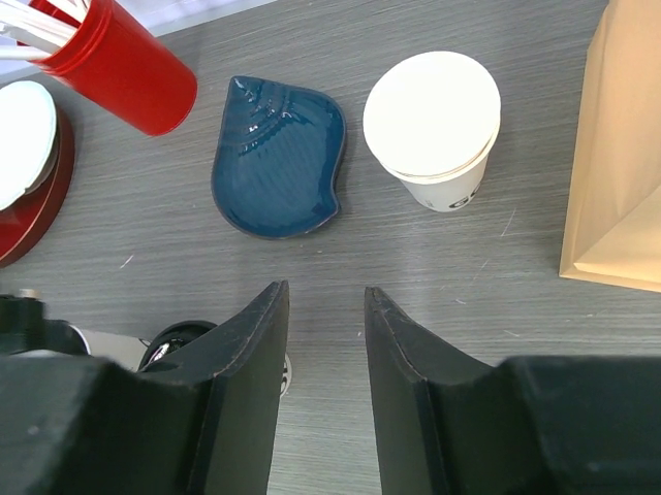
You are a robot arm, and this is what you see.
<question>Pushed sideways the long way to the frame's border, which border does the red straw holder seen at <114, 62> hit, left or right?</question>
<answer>right</answer>
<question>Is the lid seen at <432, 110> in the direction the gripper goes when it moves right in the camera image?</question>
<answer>yes</answer>
